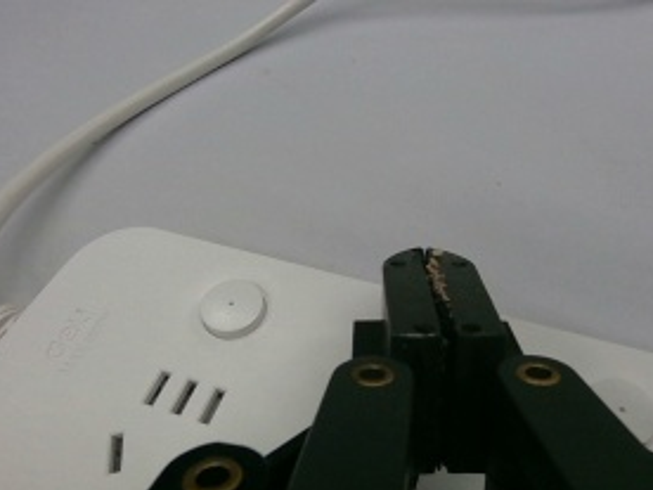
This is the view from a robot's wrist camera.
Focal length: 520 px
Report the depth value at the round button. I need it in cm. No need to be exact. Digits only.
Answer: 12
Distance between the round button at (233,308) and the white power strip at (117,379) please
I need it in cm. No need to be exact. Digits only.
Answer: 3
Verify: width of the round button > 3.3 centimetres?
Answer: No.
